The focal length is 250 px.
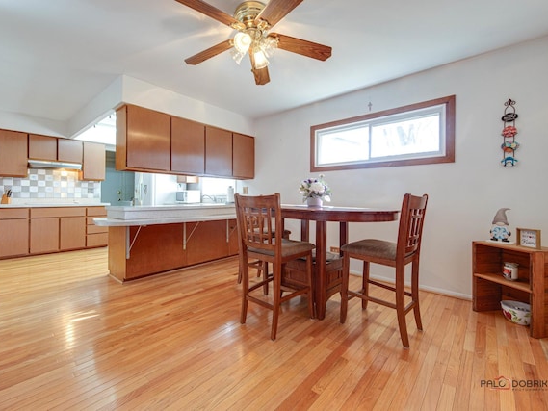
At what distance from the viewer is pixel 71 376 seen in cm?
136

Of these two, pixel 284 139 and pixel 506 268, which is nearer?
pixel 506 268

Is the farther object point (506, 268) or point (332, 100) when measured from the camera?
point (332, 100)

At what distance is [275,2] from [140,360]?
232 cm

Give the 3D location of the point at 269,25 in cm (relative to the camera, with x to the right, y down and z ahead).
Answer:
(-4, -126, 177)

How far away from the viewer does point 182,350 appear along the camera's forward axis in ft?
5.36

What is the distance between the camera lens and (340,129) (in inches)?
139

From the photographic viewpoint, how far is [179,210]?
10.6ft

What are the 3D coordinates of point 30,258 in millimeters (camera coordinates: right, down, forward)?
(-3923, 853, 3928)

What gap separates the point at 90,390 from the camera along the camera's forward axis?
128 cm

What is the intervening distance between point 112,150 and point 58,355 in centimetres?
499

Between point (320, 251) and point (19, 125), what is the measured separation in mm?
5247

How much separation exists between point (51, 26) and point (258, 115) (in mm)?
2816

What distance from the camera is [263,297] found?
252 cm

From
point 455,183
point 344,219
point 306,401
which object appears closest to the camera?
point 306,401

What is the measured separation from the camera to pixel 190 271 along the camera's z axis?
10.9ft

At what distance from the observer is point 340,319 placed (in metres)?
2.06

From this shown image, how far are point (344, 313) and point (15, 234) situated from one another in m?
5.08

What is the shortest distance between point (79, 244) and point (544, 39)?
6669mm

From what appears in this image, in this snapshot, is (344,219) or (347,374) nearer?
(347,374)

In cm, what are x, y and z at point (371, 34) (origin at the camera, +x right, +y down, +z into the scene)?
(82, -146, 219)

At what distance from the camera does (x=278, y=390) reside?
1323 mm

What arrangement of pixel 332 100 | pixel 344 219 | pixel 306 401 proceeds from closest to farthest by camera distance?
pixel 306 401, pixel 344 219, pixel 332 100
